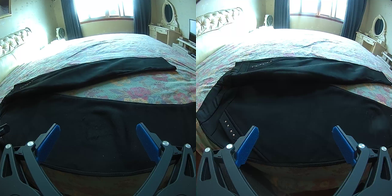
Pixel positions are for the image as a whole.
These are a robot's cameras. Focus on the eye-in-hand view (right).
> Checking: how far is pixel [272, 156] from my camera right now, in mm? Number only.
138
> Camera-to-floral bedspread at [310, 45] range, in mm? Number only.
561
> How far away does pixel [254, 125] sit from the point where this was shot, in mm? Number only.
175
> i need the depth for pixel [324, 26]
(in mm) Number only.
2238
> hey which is further back, pixel [329, 111] or pixel [266, 138]
pixel [329, 111]
> How far does the camera sit from pixel [261, 153], in mm? Number only.
139
> i need the depth for pixel [319, 29]
(in mm) Number only.
2356
> Between pixel [272, 156] and the floral bedspread at [310, 45], how far is it, in mm? Number only.
654
